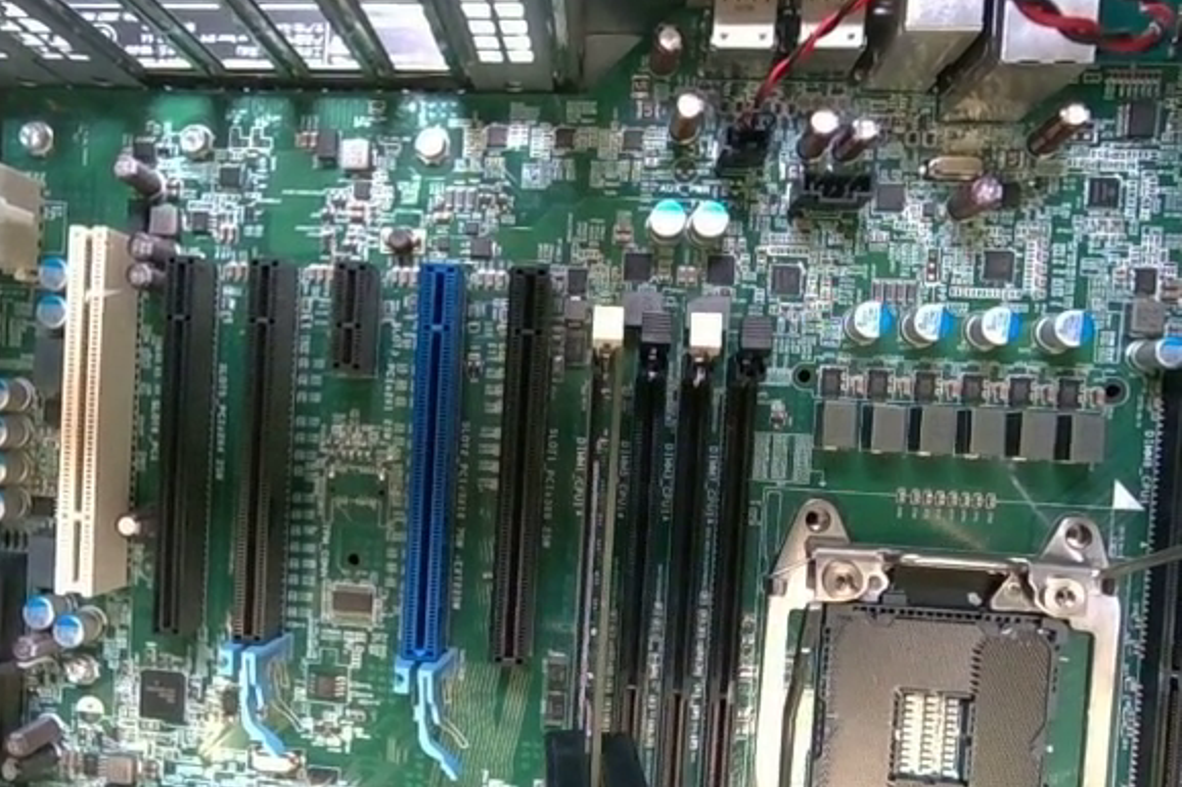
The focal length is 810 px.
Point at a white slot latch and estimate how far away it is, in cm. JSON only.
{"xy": [606, 326], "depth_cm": 16.9}
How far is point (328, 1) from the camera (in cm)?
15.4
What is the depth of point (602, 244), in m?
0.187
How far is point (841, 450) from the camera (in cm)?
18.2
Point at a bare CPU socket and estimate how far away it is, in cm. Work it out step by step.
Location: (927, 710)
Edge pixels: (762, 697), (1111, 722)
Size in the image = √((1111 − 762)² + (722 − 697)²) = 350 px
Actual size ≈ 7.7 cm
Depth = focal length × actual size ÷ size in the image = 810 × 7.7 ÷ 350 = 17.8 cm
